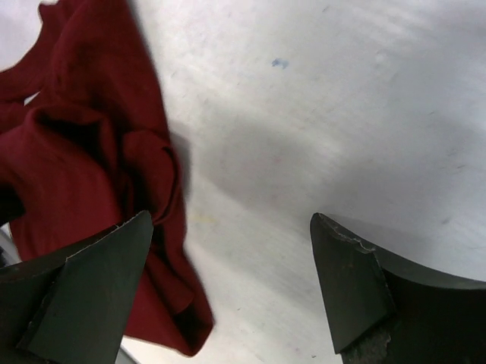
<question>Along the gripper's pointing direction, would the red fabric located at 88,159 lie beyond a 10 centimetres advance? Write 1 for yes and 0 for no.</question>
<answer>0</answer>
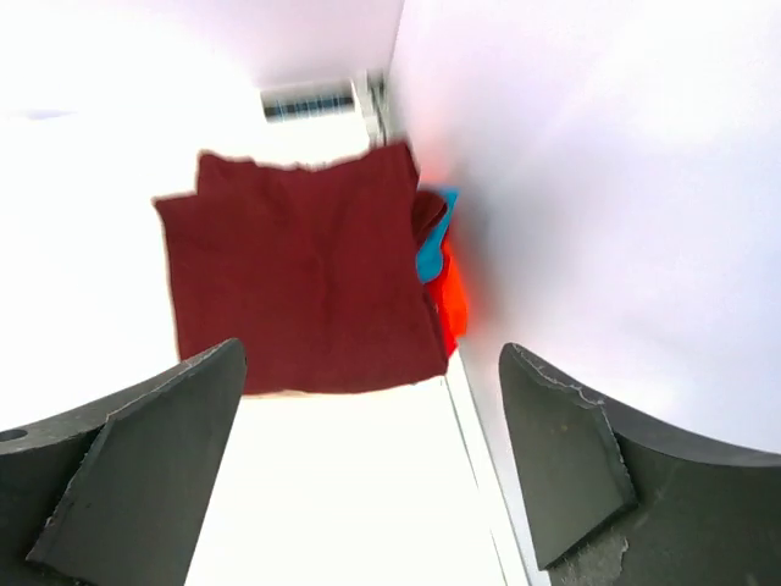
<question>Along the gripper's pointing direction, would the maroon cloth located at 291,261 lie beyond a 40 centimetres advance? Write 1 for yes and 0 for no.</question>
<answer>0</answer>
